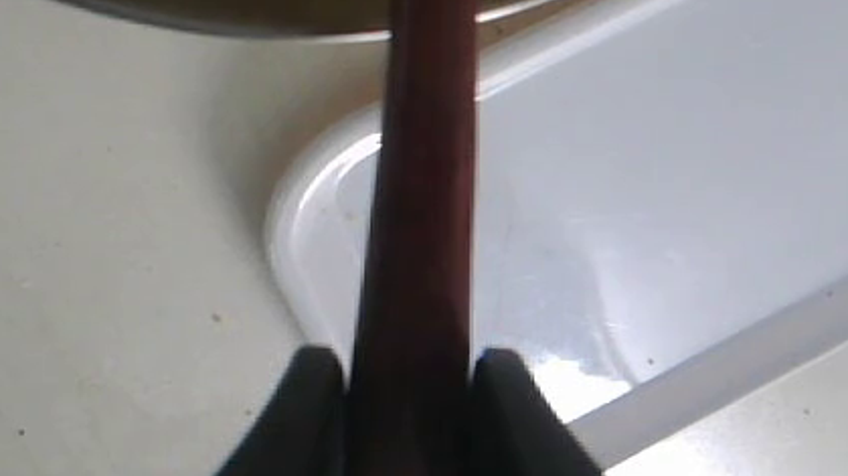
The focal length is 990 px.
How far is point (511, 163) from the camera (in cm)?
24.3
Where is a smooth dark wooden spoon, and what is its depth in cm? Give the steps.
Pixel: (407, 389)
Opposite edges: (378, 162), (473, 167)
Span in pixels = √((473 − 378)² + (167 − 162)²) = 95 px
Actual span ≈ 1.0 cm
Depth = focal length × actual span ÷ span in pixels = 990 × 1.0 ÷ 95 = 10.4 cm
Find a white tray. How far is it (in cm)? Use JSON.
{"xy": [759, 148], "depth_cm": 28.1}
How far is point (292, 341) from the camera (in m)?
0.25
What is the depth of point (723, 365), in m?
0.35
